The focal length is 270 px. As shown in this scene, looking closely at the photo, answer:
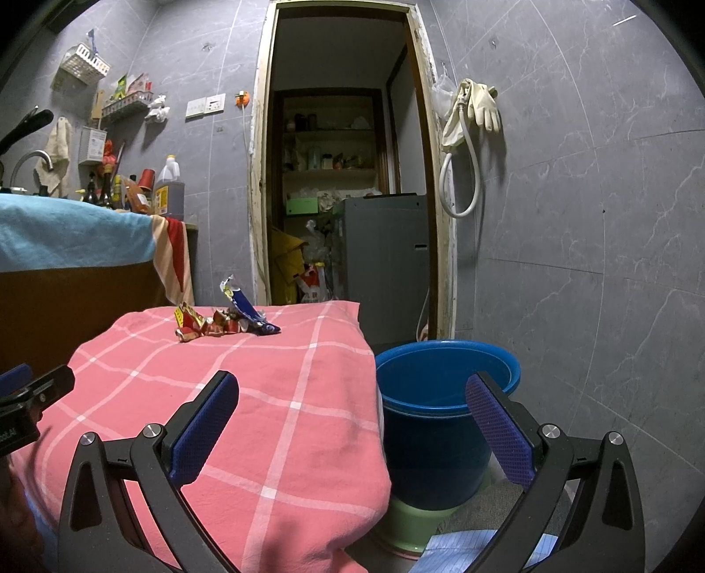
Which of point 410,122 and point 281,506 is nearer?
point 281,506

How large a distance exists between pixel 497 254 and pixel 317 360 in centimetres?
80.9

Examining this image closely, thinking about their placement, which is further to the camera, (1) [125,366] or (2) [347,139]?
(2) [347,139]

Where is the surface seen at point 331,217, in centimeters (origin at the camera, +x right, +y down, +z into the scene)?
(-12.1, -49.2, 168.5)

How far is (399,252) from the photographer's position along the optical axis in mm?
1344

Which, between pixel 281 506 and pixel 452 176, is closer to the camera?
pixel 281 506

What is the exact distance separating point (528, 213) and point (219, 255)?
3.379ft

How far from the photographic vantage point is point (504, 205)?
0.764 m

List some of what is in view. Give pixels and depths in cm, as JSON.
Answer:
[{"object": "dark blue wrapper", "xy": [246, 310], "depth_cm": 41.0}, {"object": "hose", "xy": [476, 170], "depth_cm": 81.3}, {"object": "grey appliance", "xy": [383, 265], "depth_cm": 133.6}]

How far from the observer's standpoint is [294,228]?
6.525 feet

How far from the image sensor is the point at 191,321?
0.366 m

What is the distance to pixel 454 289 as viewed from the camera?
3.306 feet

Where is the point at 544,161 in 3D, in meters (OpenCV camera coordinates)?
(0.534, -0.365, 0.534)

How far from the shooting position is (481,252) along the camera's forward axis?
0.943 m

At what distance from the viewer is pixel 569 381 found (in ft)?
1.660

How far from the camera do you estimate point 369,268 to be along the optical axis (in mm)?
1326

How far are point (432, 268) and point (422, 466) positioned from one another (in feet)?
2.887

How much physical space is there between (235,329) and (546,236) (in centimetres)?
77.9
